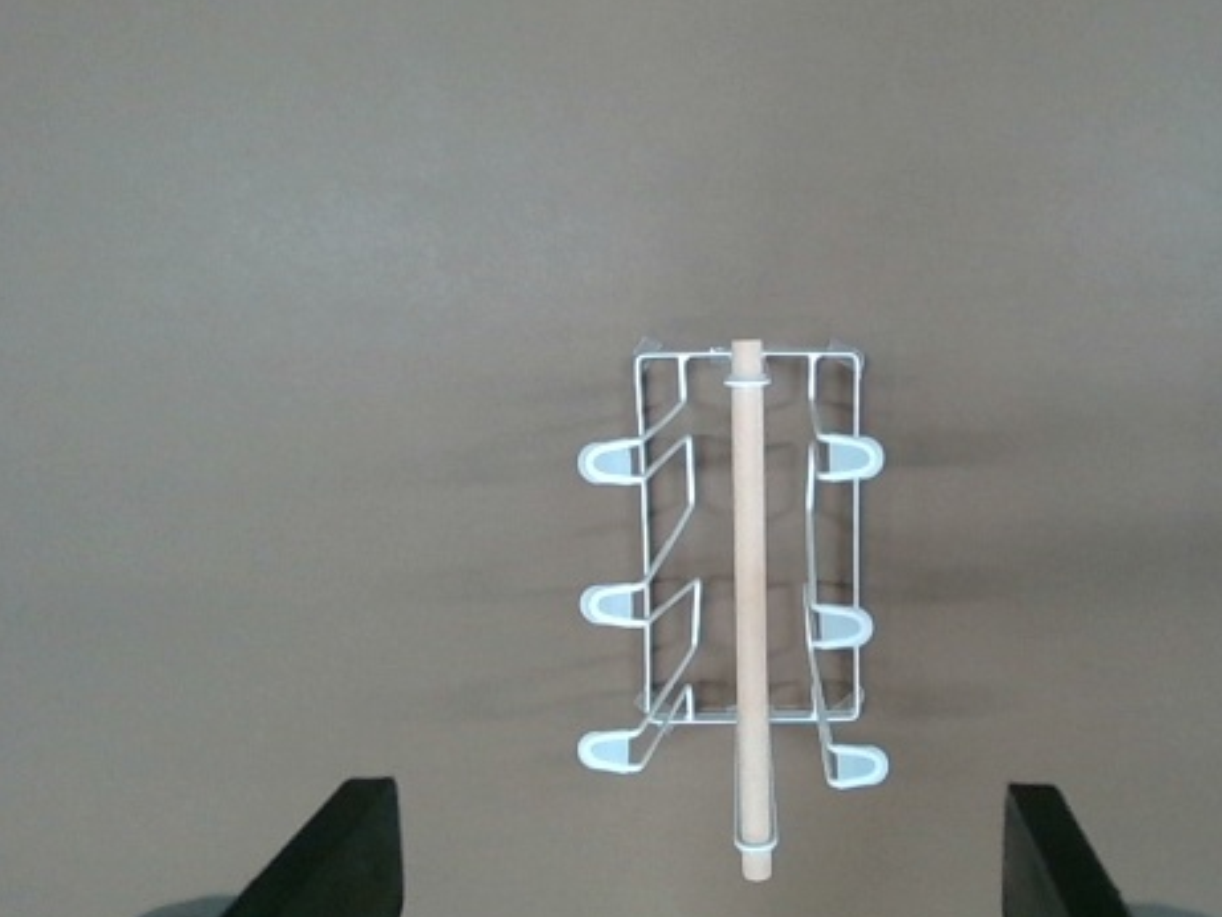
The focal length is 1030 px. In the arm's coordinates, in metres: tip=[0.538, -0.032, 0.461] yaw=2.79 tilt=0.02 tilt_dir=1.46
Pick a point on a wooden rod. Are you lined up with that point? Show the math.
Wooden rod: at (748, 351)
Going straight down, the gripper lands at: (740, 530)
Error right in the picture ≈ 0.006 m
Error up in the picture ≈ 0.078 m
Picture right, in the arm's axes = (cos(yaw), sin(yaw)) = (cos(2.79), sin(2.79)) = (-0.939, 0.344)
Picture up, in the arm's axes = (-sin(yaw), cos(yaw)) = (-0.344, -0.939)
Move = error right × picture right + error up × picture up = 0.006 × (-0.939, 0.344) + 0.078 × (-0.344, -0.939) = (-0.032, -0.071) m
Target = tip + move = (0.538, -0.032) + (-0.032, -0.071) = (0.506, -0.103) m
Length of the move = √((-0.032)² + (-0.071)²) = 0.078 m
Lined up (within 0.02 m)? 0.078 ≥ 0.02, so no
